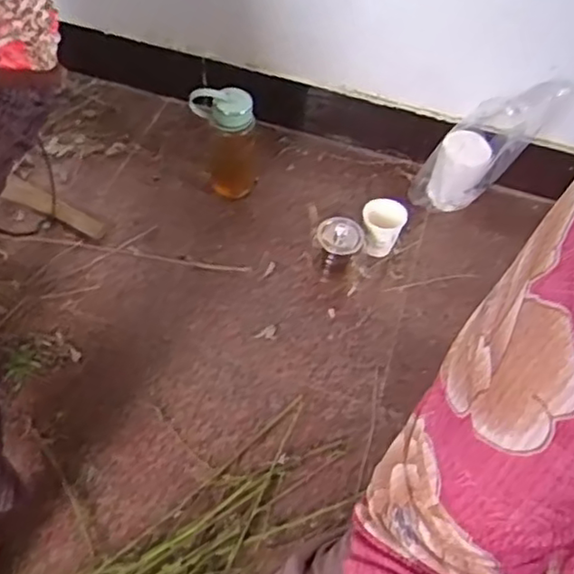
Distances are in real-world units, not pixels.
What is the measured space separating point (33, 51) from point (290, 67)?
563 millimetres

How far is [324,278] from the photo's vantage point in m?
1.113

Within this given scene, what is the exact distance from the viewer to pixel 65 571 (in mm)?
842

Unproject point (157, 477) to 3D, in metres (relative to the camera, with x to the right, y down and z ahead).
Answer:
(-0.179, 0.262, 0.913)

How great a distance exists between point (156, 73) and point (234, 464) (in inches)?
34.42

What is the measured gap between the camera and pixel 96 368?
3.297ft

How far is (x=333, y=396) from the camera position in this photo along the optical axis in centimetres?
99.2

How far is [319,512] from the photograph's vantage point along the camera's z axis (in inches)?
34.80

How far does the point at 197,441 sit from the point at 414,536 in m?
0.646

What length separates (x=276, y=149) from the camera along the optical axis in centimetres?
130.6

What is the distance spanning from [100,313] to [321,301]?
1.180 feet

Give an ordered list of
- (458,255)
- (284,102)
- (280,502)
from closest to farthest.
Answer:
(280,502), (458,255), (284,102)

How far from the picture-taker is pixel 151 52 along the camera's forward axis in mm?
1352

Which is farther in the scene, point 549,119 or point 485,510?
point 549,119

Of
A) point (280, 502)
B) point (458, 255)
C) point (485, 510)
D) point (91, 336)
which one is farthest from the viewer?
point (458, 255)

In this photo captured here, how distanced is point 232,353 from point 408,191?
1.563 feet

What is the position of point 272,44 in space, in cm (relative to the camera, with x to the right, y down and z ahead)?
(-2.6, -44.2, 119.8)

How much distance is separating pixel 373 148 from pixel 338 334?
0.459 metres

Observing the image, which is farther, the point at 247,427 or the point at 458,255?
the point at 458,255

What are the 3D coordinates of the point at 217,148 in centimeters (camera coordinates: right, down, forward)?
(-13.5, -27.0, 128.1)

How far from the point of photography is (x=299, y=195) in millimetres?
1225

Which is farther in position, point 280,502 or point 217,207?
point 217,207

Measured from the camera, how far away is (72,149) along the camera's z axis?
131.7 centimetres
